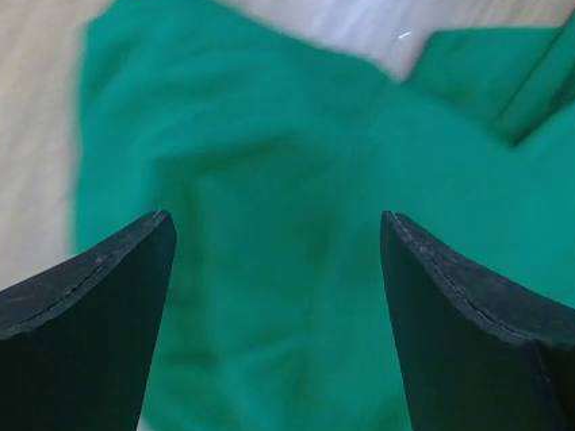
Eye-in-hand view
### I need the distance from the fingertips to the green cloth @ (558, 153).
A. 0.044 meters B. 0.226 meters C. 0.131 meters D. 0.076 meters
C.

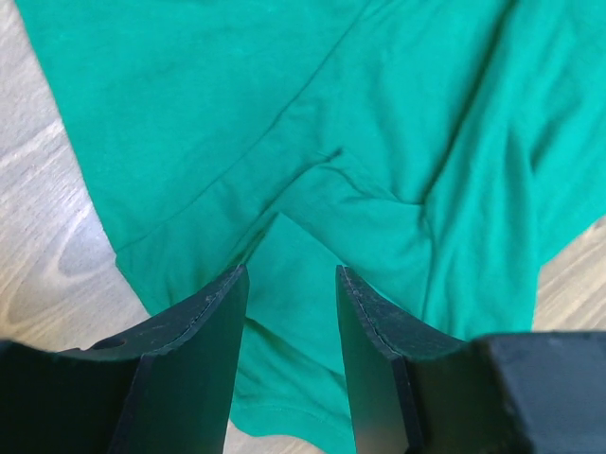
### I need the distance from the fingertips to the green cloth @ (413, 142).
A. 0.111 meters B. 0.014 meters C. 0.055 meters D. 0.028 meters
A.

